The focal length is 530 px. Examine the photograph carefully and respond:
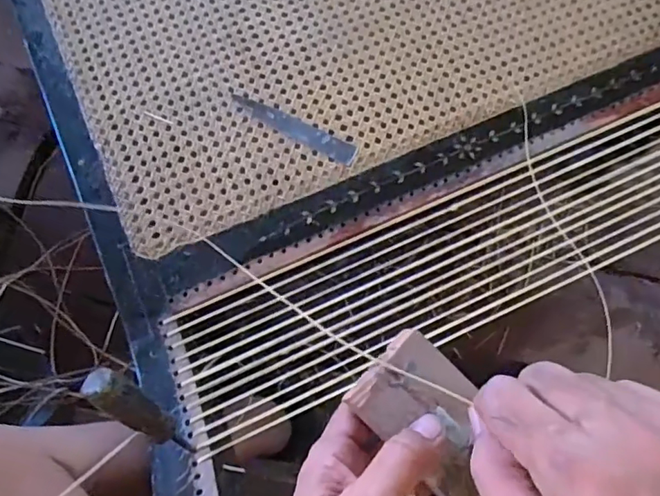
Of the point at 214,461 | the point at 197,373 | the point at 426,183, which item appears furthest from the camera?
the point at 426,183

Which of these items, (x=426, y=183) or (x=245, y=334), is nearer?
(x=245, y=334)

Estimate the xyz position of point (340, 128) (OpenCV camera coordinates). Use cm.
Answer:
(1.1, -12.3, 54.6)

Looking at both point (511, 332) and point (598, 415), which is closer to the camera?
point (598, 415)

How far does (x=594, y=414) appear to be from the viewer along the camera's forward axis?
209 mm

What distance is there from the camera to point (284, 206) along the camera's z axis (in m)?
0.521

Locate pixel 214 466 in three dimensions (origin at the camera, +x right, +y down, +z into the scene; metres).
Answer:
(-0.086, 0.163, 0.396)

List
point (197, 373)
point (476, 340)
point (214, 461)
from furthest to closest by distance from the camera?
1. point (476, 340)
2. point (197, 373)
3. point (214, 461)

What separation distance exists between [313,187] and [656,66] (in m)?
0.396

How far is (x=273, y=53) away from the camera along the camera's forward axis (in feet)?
1.872

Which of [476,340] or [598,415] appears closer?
[598,415]

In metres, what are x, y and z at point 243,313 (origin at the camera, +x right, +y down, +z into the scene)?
(-0.080, 0.061, 0.491)

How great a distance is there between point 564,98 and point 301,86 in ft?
0.911

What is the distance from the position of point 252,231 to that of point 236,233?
15 millimetres

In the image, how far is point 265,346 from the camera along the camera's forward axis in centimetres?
47.1

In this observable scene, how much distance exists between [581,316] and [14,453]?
0.756 meters

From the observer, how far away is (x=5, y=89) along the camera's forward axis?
925mm

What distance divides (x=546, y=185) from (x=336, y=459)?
1.196 feet

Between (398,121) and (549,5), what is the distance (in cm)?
22.9

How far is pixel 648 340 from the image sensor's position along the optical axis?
83.5cm

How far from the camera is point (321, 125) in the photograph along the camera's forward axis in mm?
546

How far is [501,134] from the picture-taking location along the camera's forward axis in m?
0.547

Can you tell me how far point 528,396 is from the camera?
219mm
